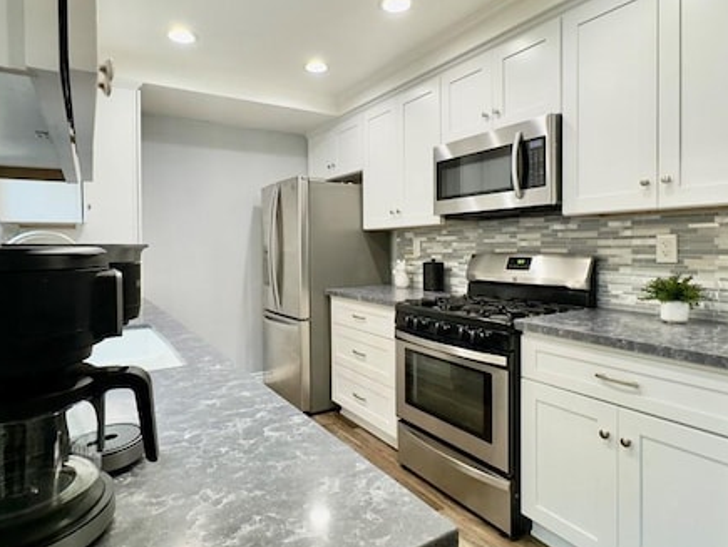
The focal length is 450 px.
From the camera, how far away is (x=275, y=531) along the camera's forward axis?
0.56m

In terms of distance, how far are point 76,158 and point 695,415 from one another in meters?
1.83

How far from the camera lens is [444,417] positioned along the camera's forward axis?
2.26 meters

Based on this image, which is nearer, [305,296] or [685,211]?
[685,211]

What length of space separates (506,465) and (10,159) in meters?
2.01

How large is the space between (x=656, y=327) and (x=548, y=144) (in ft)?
2.94

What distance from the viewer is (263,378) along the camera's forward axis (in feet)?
12.8

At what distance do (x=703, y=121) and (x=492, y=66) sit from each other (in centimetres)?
106

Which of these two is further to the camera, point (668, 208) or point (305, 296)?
point (305, 296)

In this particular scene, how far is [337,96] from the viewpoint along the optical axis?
356 cm

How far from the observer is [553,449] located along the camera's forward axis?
1828 millimetres

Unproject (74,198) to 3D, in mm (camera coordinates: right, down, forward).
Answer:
(-1653, -432, 2464)

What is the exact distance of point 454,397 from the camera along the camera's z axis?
2200 millimetres

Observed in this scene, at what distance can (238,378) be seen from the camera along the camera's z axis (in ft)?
3.89

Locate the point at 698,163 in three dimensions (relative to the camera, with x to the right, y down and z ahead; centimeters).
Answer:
(120, -40, 166)

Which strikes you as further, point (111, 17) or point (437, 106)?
point (437, 106)

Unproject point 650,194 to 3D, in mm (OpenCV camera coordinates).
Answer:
(1108, -312, 1799)

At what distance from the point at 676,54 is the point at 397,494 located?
6.16ft

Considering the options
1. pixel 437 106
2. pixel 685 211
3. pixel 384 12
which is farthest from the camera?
pixel 437 106

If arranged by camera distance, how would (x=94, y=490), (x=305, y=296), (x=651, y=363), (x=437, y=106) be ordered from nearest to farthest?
1. (x=94, y=490)
2. (x=651, y=363)
3. (x=437, y=106)
4. (x=305, y=296)

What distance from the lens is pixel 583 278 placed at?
2239 mm

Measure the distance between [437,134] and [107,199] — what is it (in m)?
2.08

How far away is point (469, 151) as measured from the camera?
2.49m
